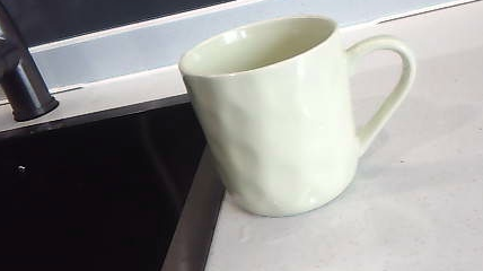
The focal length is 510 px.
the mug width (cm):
12
